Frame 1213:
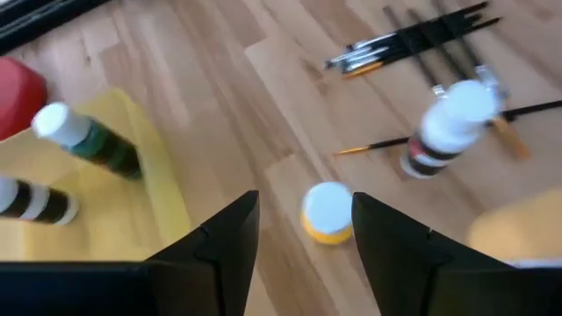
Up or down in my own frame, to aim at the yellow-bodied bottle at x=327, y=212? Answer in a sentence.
Aiming the end effector at the yellow-bodied bottle at x=327, y=212 requires, in the camera image, a move down.

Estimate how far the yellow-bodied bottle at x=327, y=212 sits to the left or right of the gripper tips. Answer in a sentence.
The side-to-side move that centers the gripper on the yellow-bodied bottle at x=327, y=212 is 13mm right.

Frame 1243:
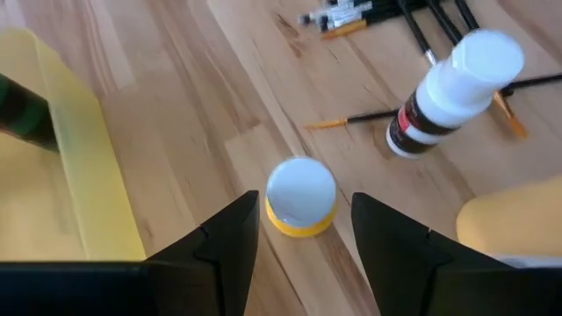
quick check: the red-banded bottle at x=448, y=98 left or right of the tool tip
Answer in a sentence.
Aligning the TCP with the red-banded bottle at x=448, y=98 requires a shift to the right.

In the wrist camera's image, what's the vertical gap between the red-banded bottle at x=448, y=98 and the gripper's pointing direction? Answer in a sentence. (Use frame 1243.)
The gripper's vertical error to the red-banded bottle at x=448, y=98, expressed in its own frame, is 37mm up.

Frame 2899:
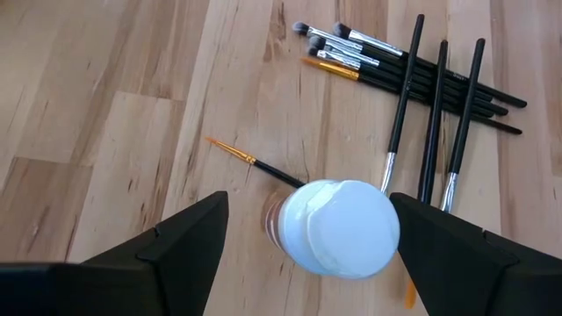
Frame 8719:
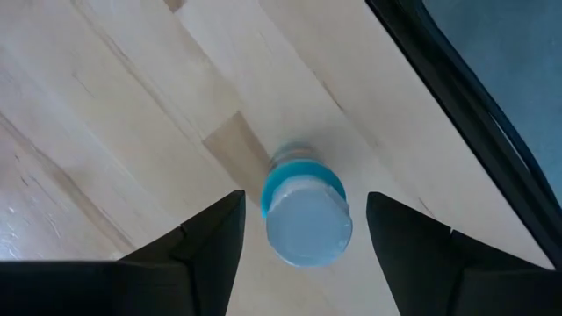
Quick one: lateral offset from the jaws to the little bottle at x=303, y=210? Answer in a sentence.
Measured sideways from the fingers, the position of the little bottle at x=303, y=210 is 4mm left.

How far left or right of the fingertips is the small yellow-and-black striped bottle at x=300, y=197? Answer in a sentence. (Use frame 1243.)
Measured sideways from the fingers, the position of the small yellow-and-black striped bottle at x=300, y=197 is 3mm left.

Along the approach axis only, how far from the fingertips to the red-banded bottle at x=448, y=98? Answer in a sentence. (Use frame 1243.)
The approach depth from the fingertips to the red-banded bottle at x=448, y=98 is about 42mm.

